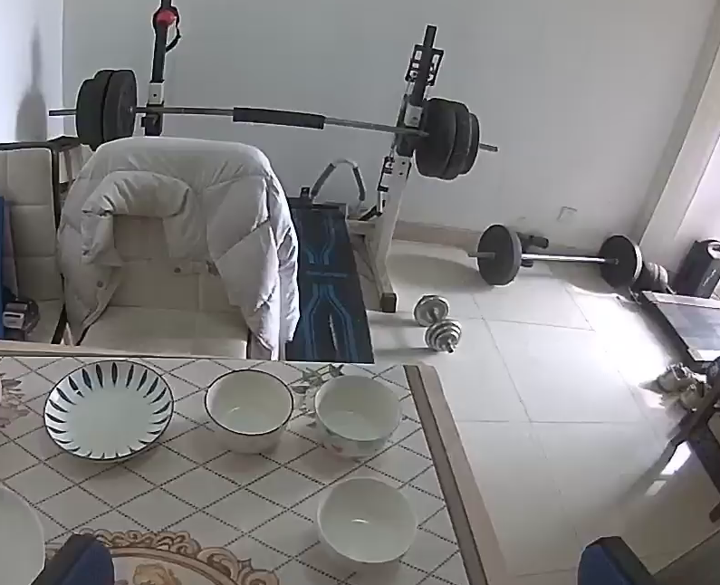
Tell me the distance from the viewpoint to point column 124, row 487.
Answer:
62 cm from the camera.
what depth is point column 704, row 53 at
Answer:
It's 224 cm away.
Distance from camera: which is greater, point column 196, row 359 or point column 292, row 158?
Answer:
The more distant is point column 292, row 158.
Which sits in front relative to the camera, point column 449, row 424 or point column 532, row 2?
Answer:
Point column 449, row 424 is nearer the lens.
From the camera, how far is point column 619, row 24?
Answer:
I'd estimate 218 cm.
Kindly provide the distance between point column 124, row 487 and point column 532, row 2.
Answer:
Straight line: 238 cm.
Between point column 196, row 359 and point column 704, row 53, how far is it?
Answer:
Close to 278 cm.
